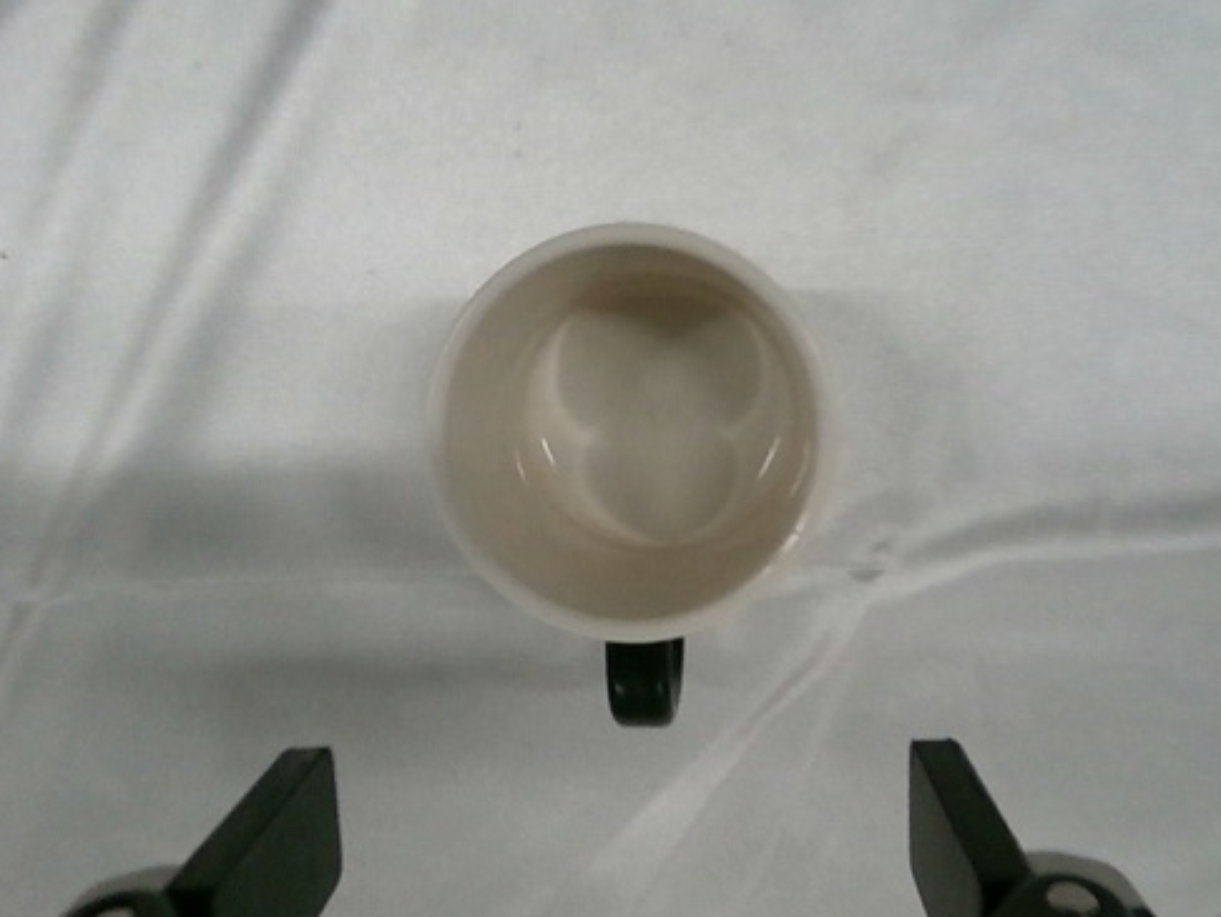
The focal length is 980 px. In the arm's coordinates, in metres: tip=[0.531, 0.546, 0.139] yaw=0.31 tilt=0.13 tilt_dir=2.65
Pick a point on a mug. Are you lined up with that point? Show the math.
Mug: pixel (631, 425)
Going straight down, the gripper lands at: (667, 653)
Gap right in the image ≈ -0.019 m
Gap up in the image ≈ 0.050 m
Image right, in the arm's axes = (cos(yaw), sin(yaw)) = (cos(0.31), sin(0.31)) = (0.952, 0.305)
Image up, in the arm's axes = (-sin(yaw), cos(yaw)) = (-0.305, 0.952)
Move = gap right × image right + gap up × image up = -0.019 × (0.952, 0.305) + 0.050 × (-0.305, 0.952) = (-0.033, 0.042) m
Goal = tip + move = (0.531, 0.546) + (-0.033, 0.042) = (0.498, 0.588) m
Distance to move = √((-0.033)² + 0.042²) = 0.053 m
Lined up (within 0.02 m)? 0.053 ≥ 0.02, so no
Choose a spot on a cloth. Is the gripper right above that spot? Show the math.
Cloth: pixel (1084, 99)
Going straight down, the gripper lands at: (667, 653)
Gap right in the image ≈ 0.118 m
Gap up in the image ≈ 0.147 m
Image right, in the arm's axes = (cos(yaw), sin(yaw)) = (cos(0.31), sin(0.31)) = (0.952, 0.305)
Image up, in the arm's axes = (-sin(yaw), cos(yaw)) = (-0.305, 0.952)
Move = gap right × image right + gap up × image up = 0.118 × (0.952, 0.305) + 0.147 × (-0.305, 0.952) = (0.068, 0.176) m
Goal = tip + move = (0.531, 0.546) + (0.068, 0.176) = (0.599, 0.722) m
Distance to move = √(0.068² + 0.176²) = 0.189 m
Lined up (within 0.02 m)? 0.189 ≥ 0.02, so no
